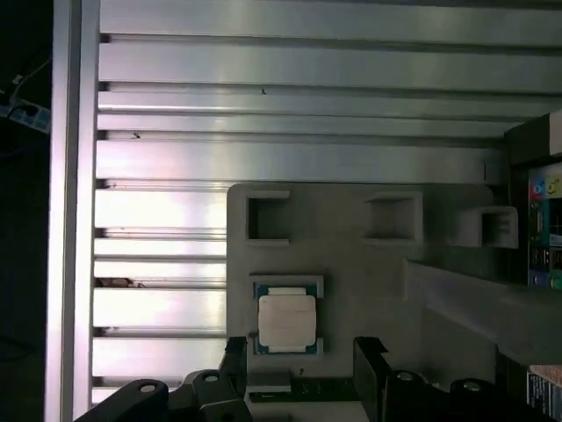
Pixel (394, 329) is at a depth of 27.3 cm.
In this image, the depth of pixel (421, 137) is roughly 28.1 cm.
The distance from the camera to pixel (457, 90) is 28.2 cm.
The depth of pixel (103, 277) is 27.6 cm.
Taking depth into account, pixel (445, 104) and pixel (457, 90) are 1.5 cm apart.
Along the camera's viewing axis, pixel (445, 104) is 28.2 cm out.
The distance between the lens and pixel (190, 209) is 27.6 cm.
